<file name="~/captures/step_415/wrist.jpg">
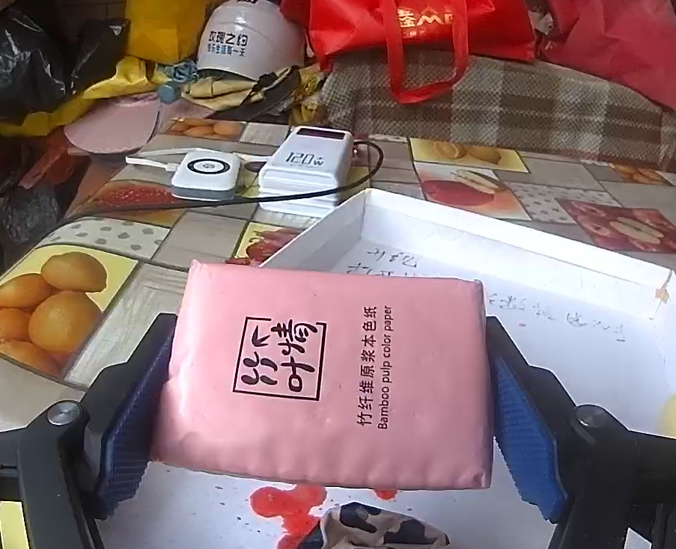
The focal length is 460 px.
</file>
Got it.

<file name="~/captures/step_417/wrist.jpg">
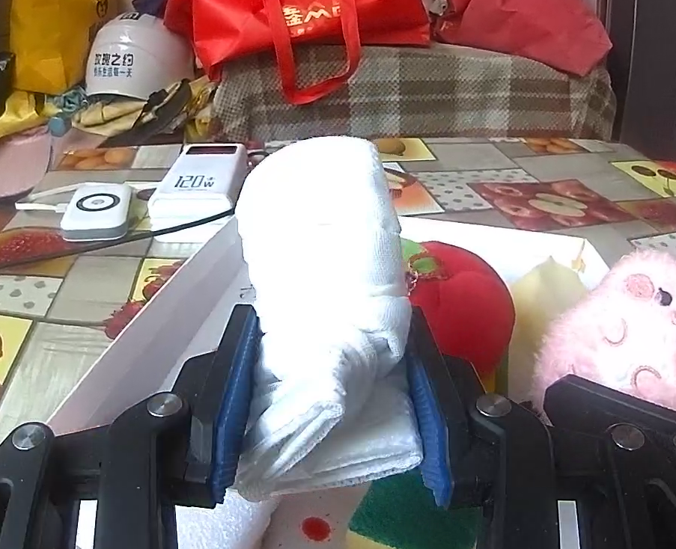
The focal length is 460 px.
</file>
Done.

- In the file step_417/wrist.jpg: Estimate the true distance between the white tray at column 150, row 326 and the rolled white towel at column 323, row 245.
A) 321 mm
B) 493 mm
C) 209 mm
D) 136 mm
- D) 136 mm
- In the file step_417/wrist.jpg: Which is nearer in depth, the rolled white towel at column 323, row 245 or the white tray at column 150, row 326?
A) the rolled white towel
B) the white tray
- A) the rolled white towel
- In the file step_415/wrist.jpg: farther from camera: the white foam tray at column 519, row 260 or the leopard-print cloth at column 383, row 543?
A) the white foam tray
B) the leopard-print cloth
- A) the white foam tray
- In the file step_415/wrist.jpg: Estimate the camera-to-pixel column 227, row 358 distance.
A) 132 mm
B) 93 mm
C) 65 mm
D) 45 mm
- B) 93 mm
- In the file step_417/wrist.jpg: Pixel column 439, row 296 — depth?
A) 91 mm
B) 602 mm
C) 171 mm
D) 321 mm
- C) 171 mm
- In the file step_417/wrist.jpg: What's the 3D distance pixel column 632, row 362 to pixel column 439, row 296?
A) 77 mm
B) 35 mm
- A) 77 mm
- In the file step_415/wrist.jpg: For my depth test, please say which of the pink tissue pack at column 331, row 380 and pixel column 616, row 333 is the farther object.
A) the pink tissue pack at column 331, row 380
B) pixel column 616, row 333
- B) pixel column 616, row 333
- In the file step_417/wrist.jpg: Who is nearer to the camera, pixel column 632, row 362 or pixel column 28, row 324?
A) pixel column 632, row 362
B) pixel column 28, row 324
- A) pixel column 632, row 362
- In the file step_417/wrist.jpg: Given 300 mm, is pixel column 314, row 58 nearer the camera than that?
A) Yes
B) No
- B) No
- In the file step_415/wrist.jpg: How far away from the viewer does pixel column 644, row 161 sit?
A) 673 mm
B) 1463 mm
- A) 673 mm
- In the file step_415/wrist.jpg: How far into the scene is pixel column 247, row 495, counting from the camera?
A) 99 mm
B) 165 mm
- B) 165 mm
